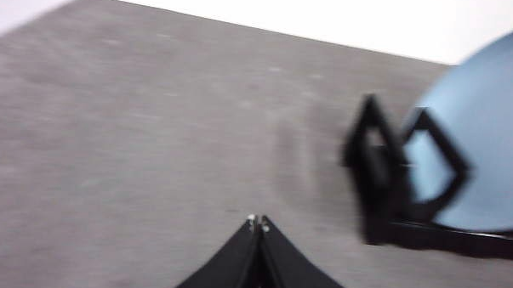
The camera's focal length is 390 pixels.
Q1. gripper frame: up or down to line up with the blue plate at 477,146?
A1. down

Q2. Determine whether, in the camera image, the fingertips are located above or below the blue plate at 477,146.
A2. below

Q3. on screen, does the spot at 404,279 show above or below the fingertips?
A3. below

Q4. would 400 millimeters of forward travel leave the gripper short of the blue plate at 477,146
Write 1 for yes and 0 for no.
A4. 0

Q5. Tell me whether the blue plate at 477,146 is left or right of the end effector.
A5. right

